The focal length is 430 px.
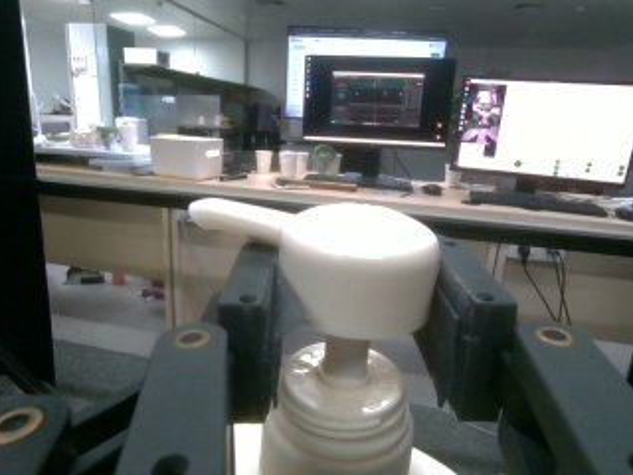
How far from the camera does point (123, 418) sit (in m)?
0.067

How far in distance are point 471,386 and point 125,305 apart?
231.1 centimetres

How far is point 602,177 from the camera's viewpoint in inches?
61.63

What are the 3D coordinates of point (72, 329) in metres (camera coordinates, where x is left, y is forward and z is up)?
(1.090, 1.892, -0.410)

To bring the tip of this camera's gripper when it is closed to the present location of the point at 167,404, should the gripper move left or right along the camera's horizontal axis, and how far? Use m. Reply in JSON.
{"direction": "left", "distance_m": 0.026}

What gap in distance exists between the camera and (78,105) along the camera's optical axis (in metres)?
4.182

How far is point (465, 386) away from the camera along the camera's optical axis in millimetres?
78

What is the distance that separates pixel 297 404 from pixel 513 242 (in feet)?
3.219

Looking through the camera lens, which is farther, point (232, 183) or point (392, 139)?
point (392, 139)

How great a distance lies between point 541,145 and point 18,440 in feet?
5.907

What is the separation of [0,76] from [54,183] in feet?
0.960

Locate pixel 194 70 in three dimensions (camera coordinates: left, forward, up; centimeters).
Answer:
(128.3, 450.3, 176.4)

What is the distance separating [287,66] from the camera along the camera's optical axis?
147.14 inches

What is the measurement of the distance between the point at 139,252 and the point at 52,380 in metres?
0.547

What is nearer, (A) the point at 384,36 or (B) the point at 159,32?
(A) the point at 384,36

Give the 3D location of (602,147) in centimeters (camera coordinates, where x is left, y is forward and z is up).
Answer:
(-102.0, 154.1, 32.2)

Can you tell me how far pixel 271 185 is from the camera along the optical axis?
1.577m

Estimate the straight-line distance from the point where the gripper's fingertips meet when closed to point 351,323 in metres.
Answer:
0.031

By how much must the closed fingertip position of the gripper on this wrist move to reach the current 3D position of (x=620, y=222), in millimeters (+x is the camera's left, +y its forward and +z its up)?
(-938, 1232, 53)

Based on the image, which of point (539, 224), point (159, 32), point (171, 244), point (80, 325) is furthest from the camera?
point (159, 32)

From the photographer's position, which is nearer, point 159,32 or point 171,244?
point 171,244

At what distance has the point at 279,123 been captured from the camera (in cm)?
437.2

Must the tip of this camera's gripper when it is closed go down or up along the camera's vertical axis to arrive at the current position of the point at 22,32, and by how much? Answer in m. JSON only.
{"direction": "up", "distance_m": 0.512}

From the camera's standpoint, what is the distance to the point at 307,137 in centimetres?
183.0

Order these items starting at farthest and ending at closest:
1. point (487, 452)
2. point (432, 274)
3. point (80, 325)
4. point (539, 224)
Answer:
point (80, 325), point (487, 452), point (539, 224), point (432, 274)

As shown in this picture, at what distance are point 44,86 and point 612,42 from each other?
4.997 metres

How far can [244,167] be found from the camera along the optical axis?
72.16 inches
